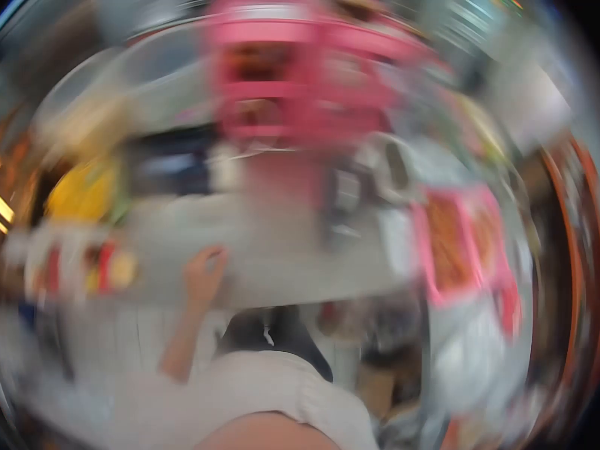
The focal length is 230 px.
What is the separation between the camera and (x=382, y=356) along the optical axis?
0.86 meters

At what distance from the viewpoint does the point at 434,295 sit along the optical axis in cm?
46.8

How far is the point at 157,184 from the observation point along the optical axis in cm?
47.6

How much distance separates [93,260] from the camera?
36.7 centimetres

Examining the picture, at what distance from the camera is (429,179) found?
0.51 metres

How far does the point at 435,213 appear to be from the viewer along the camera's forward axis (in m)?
0.51

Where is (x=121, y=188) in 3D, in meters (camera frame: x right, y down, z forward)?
(-0.447, -0.098, 0.450)

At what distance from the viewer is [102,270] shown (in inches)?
14.38

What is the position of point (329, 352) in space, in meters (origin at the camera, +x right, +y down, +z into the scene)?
(0.181, 0.716, 1.159)

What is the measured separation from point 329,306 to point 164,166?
66.0 cm

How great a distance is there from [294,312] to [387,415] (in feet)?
2.46

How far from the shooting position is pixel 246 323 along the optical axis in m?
1.12

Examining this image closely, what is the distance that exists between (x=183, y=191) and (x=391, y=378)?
41.08 inches

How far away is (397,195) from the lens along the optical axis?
18.10 inches

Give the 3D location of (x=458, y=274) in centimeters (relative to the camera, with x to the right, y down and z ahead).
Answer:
(42.0, 12.3, 49.0)
